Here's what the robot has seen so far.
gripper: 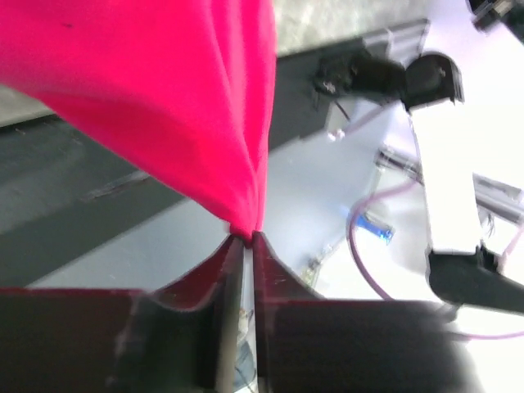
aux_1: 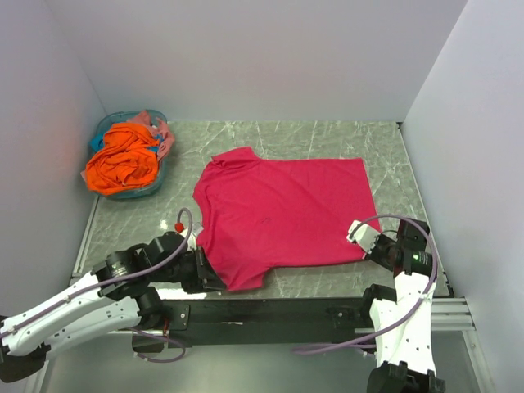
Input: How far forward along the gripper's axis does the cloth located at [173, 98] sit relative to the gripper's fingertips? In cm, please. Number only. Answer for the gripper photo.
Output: 6.1
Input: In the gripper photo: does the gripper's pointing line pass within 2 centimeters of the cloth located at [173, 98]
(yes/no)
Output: no
